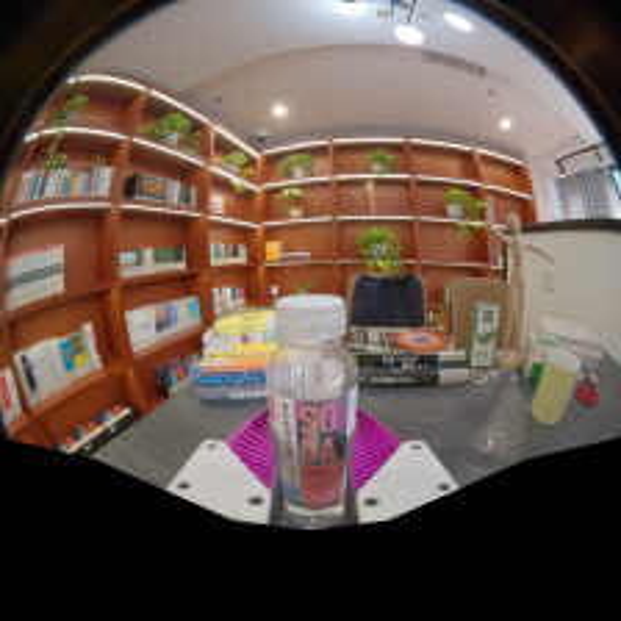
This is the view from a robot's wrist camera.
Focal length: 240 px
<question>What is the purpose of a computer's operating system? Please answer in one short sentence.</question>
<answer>An operating system manages a computer's hardware and allows programs to run on it.</answer>
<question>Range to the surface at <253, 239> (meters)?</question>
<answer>2.63m</answer>
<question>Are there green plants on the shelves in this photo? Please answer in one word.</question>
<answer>Yes</answer>
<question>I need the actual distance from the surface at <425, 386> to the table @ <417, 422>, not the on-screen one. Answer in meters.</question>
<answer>0.11m</answer>
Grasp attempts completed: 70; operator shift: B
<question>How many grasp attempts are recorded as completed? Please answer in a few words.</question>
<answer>70 grasp attempts</answer>
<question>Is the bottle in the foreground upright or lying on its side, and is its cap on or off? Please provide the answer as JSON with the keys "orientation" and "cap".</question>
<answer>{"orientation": "upright", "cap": "on"}</answer>
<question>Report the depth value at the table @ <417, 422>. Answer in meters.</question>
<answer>0.28m</answer>
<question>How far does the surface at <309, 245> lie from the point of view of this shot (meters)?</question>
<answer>2.56m</answer>
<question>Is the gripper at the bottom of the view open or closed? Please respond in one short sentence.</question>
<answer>The gripper is open, with a bottle between its two sides.</answer>
